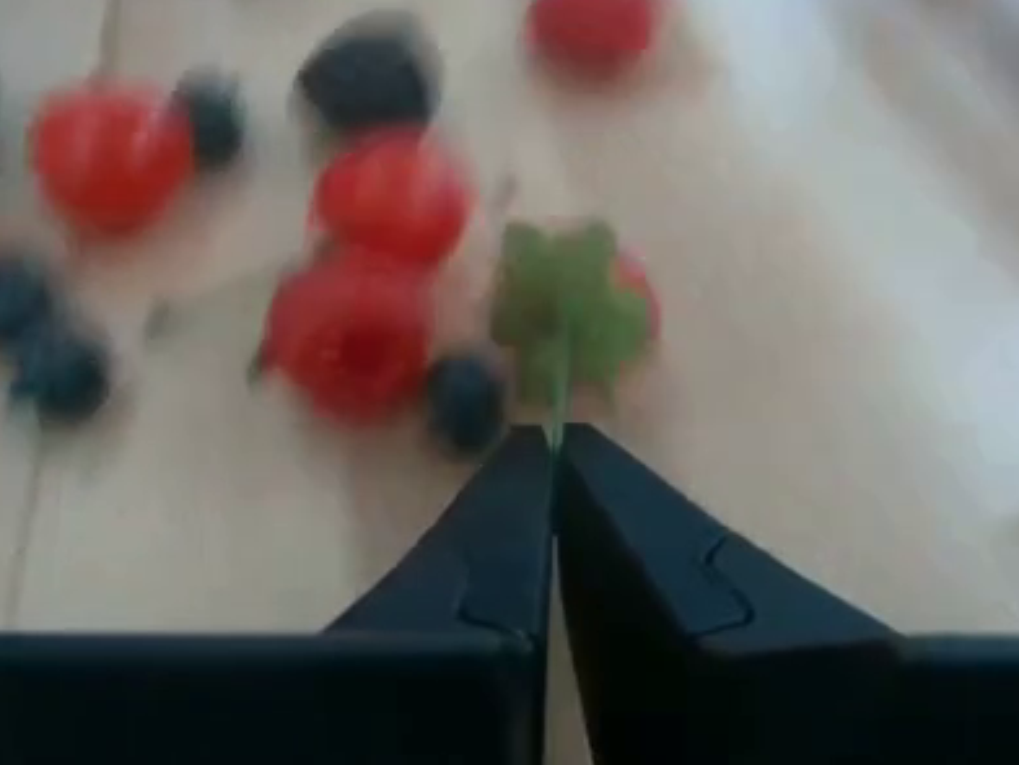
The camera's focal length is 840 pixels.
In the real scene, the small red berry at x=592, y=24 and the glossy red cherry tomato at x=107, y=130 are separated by 9cm, point to point.
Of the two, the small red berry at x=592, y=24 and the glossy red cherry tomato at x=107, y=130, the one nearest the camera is the glossy red cherry tomato.
